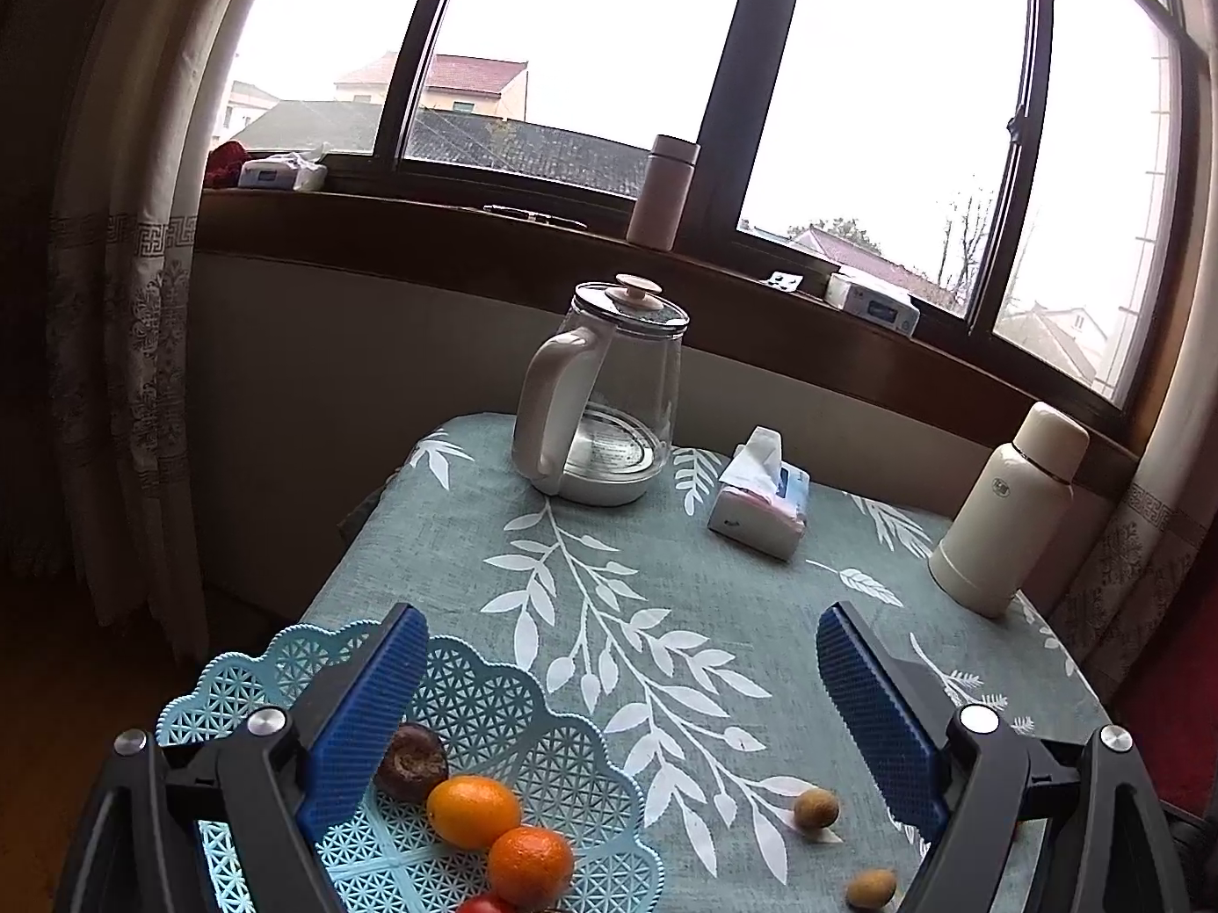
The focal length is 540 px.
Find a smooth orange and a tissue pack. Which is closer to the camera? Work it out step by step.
Smooth orange: pixel (528, 862), depth ≈ 17.5 cm
Tissue pack: pixel (763, 496), depth ≈ 51.2 cm
Depths: 17.5 < 51.2
Answer: smooth orange
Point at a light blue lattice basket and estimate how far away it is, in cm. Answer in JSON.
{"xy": [392, 873], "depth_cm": 17.6}
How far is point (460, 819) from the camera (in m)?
0.193
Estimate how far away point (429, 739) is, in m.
0.228
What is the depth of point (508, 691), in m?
0.257
